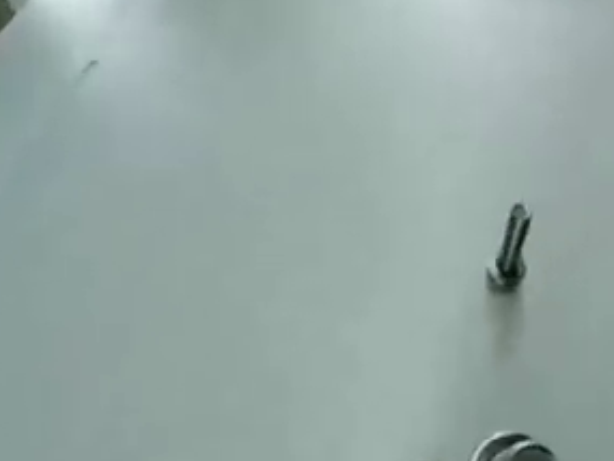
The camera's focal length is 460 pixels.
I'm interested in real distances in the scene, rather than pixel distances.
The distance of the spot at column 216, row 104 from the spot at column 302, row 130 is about 92 millimeters.
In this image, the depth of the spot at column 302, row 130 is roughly 321 millimeters.
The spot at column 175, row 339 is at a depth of 262 millimeters.
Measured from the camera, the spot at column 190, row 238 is 298 millimeters away.
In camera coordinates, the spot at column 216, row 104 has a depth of 366 millimeters.
